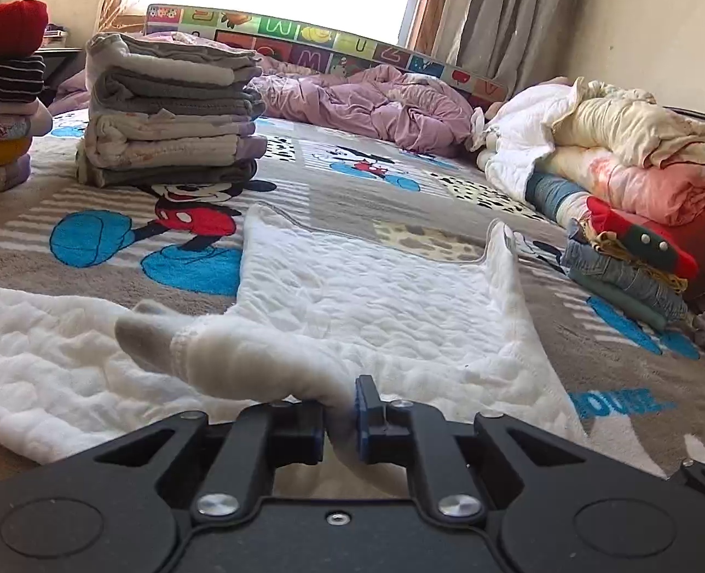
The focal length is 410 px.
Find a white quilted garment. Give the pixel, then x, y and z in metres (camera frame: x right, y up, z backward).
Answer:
(370, 295), at (0.013, -0.006, -0.298)

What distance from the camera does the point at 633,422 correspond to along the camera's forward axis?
0.862ft

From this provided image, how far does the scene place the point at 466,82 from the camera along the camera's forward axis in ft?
5.530

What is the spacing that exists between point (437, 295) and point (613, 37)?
1926 mm

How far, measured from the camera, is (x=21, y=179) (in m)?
0.366

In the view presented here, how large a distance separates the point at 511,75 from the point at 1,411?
2.099 m

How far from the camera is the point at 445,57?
64.87 inches

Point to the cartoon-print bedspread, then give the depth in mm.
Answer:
[337,196], 559 mm

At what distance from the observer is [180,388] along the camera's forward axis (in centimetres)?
17.2

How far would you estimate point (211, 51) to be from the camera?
442mm

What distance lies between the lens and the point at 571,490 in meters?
0.060

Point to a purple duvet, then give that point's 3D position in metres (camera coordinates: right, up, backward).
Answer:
(370, 103), at (0.074, 0.701, -1.459)

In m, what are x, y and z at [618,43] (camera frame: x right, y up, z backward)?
(1.228, 1.111, -1.320)

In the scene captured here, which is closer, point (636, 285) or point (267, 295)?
point (267, 295)

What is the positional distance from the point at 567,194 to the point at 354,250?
75.0 centimetres

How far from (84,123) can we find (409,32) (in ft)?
5.043

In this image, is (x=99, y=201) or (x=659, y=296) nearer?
(x=99, y=201)

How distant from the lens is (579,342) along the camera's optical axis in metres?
0.363

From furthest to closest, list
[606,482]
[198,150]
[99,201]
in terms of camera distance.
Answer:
[198,150] > [99,201] > [606,482]

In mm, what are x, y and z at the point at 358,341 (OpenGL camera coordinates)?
(4, -34, -249)
